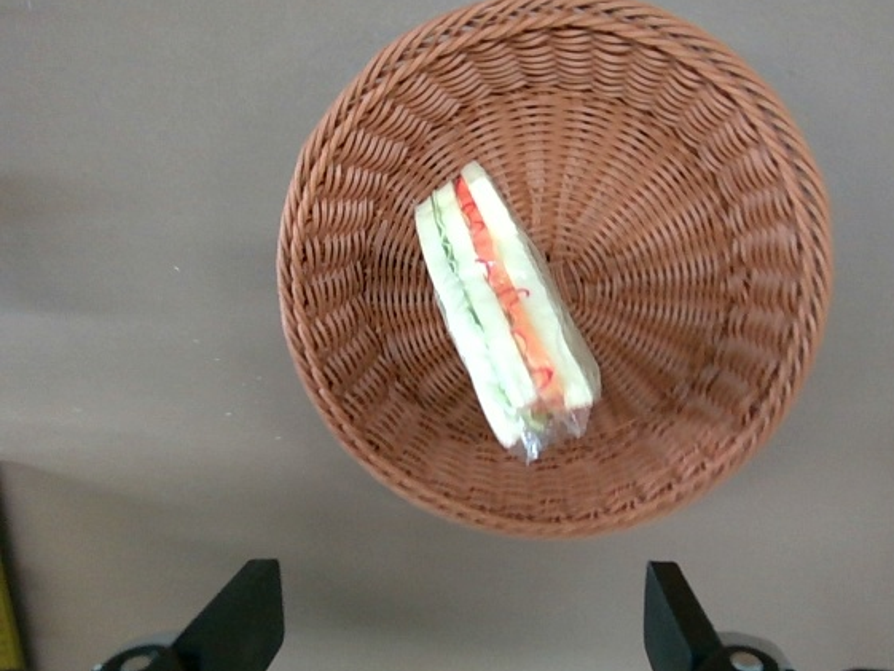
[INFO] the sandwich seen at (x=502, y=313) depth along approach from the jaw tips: 14 cm
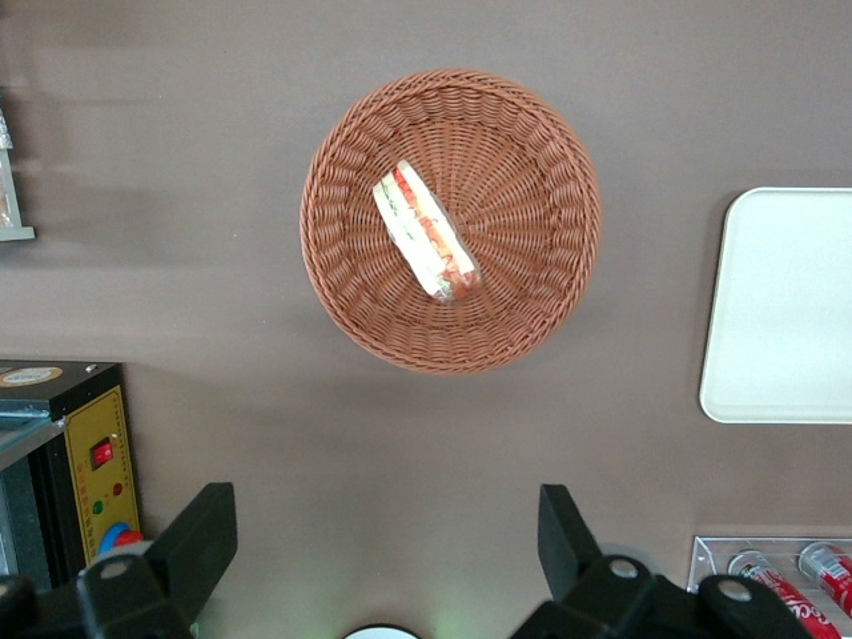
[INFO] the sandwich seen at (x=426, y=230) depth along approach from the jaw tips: 32 cm
